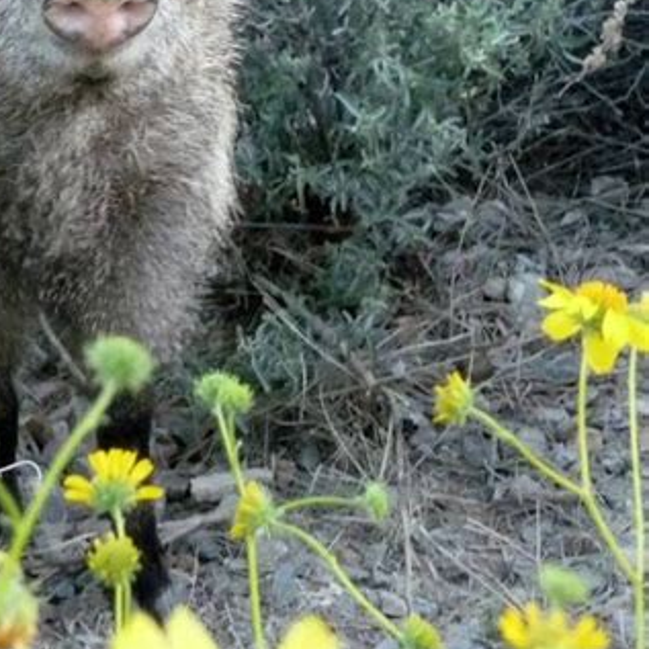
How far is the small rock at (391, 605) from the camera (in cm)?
394.7
